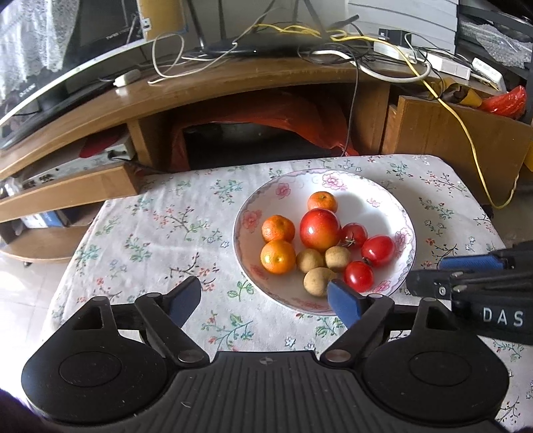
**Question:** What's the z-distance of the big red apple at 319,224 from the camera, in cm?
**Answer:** Approximately 22.6 cm

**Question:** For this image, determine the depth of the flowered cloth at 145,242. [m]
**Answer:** Approximately 0.282 m

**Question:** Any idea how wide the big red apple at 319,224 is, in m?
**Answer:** Approximately 0.039 m

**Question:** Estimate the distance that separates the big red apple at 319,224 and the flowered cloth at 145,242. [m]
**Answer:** Approximately 0.207 m

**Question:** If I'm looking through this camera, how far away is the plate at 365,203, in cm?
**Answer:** Approximately 27.5 cm

